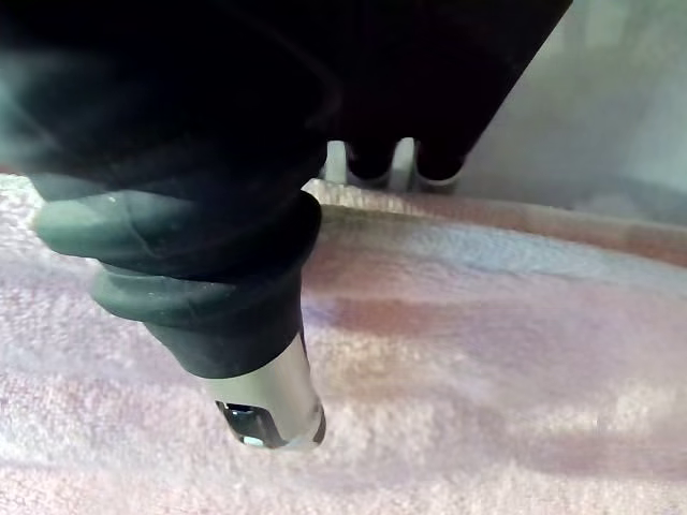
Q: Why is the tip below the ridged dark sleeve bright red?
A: It isn't red; the tip is a pale silvery colour with a dark patch on it.
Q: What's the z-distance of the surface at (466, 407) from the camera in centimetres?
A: 13.7 cm
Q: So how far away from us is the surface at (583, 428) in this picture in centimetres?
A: 14.1 cm
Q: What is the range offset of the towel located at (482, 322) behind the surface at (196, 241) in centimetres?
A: 7.4 cm
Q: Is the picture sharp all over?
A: No, it looks rather soft and hazy, with parts of the cloth and the grey background blurred.
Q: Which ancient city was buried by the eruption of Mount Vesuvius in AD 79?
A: Pompeii was buried by that eruption, along with nearby towns such as Herculaneum.
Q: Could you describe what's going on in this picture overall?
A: A dark, ridged, rubbery sleeve with a metallic-looking tip reaches down over a fluffy, pale pinkish cloth. Behind it is a large dark shape with a couple of pale prongs at its lower edge, and a hazy grey area fills the upper right.
